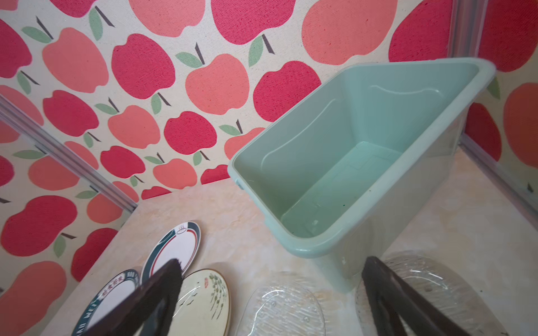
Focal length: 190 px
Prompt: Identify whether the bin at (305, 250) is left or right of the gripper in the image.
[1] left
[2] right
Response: 2

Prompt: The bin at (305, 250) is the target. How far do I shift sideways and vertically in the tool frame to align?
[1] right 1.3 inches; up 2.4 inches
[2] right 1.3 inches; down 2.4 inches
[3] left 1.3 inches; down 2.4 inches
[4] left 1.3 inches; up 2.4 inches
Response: 2

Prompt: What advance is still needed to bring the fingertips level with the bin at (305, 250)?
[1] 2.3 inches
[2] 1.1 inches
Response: 1

